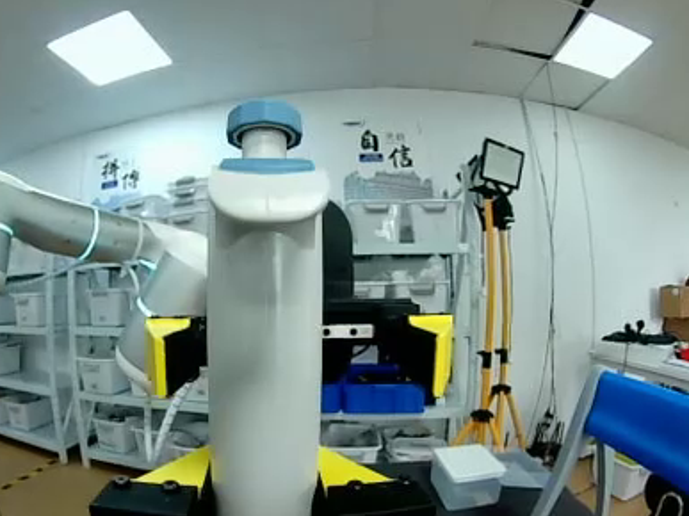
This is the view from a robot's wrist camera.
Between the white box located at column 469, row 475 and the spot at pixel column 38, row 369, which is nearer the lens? white box located at column 469, row 475
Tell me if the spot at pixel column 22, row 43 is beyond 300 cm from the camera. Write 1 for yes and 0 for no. 0
